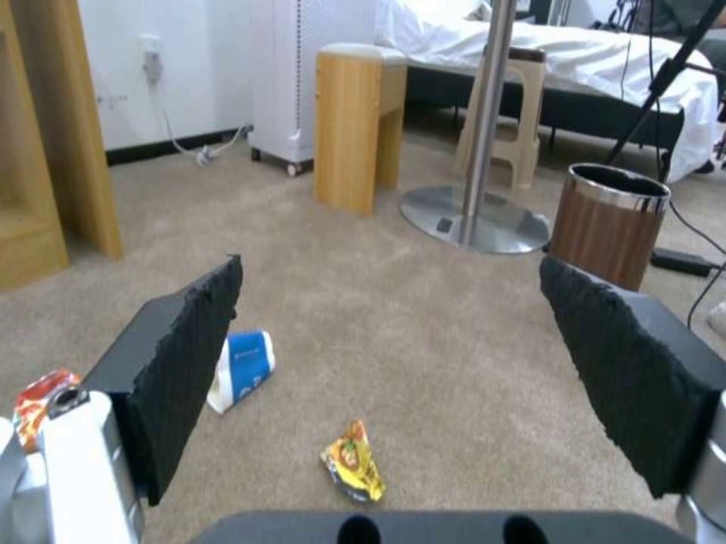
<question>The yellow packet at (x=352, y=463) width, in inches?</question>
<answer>That'd be about 2.5 in.</answer>
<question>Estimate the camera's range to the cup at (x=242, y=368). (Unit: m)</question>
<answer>Maybe 0.616 m.</answer>
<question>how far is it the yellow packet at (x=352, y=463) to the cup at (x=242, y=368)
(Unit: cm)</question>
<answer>Straight line: 22.6 cm.</answer>
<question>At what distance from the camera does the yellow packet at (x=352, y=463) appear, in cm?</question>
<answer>The yellow packet at (x=352, y=463) sits about 52.9 cm away.</answer>
